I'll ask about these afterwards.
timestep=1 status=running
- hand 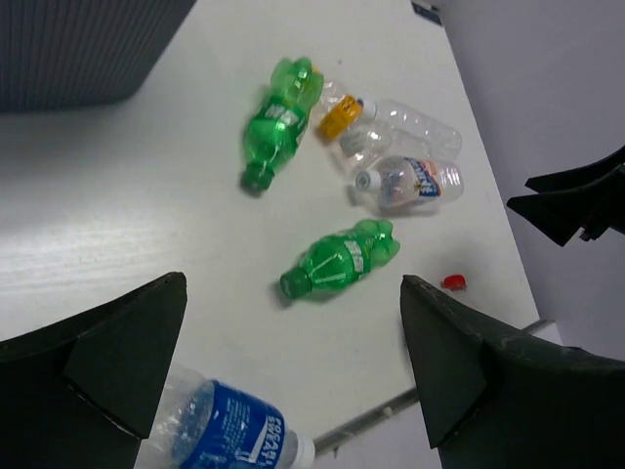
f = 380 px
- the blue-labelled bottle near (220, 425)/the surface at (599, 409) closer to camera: The surface at (599, 409)
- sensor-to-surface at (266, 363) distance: 38.1 centimetres
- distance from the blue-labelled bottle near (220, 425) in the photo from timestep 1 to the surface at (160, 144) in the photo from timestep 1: 26.1 centimetres
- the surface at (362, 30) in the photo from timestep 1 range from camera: 64.5 centimetres
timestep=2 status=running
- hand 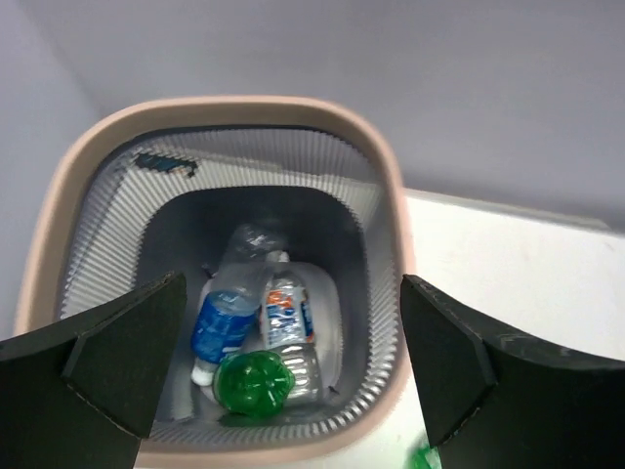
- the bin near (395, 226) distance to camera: 26.8 centimetres
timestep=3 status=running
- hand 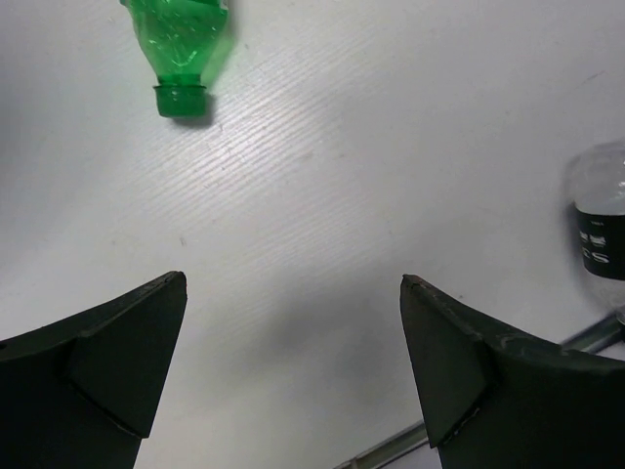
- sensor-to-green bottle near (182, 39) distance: 22.1 centimetres
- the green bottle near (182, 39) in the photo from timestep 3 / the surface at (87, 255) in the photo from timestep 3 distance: 15.9 centimetres
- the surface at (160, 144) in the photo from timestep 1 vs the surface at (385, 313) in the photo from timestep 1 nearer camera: The surface at (160, 144) in the photo from timestep 1
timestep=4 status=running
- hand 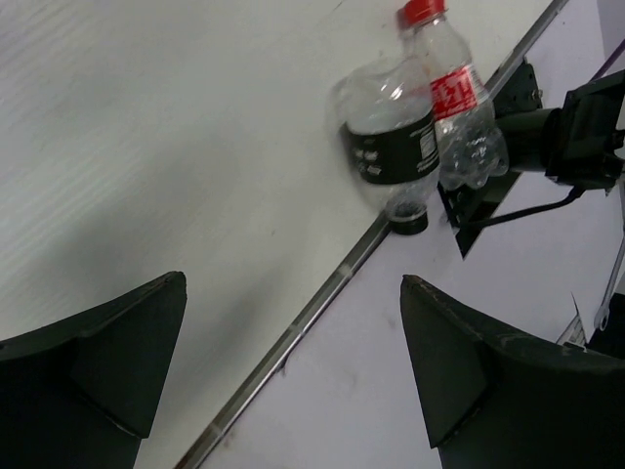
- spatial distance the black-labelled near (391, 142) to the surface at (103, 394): 22.4 centimetres
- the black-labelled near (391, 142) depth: 25.9 centimetres
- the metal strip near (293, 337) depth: 30.5 centimetres
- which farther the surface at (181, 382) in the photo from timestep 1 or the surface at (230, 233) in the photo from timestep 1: The surface at (230, 233) in the photo from timestep 1
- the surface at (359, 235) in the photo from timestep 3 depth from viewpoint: 26.8 centimetres
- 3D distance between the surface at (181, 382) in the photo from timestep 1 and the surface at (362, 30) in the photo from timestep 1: 60.7 centimetres
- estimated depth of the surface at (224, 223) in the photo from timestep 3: 26.6 centimetres
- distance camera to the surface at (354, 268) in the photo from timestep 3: 27.0 centimetres
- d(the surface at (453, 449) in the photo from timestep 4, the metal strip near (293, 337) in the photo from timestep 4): 21.7 centimetres
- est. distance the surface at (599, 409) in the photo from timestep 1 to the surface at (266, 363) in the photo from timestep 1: 35.4 centimetres
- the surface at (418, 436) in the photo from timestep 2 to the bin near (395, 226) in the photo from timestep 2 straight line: 34.0 centimetres
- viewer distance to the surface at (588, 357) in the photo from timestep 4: 7.0 centimetres
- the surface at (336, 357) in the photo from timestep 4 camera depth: 33.6 centimetres
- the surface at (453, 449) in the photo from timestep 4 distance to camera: 9.5 centimetres
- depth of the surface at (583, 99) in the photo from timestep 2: 42.6 centimetres
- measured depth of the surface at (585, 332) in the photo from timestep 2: 52.5 centimetres
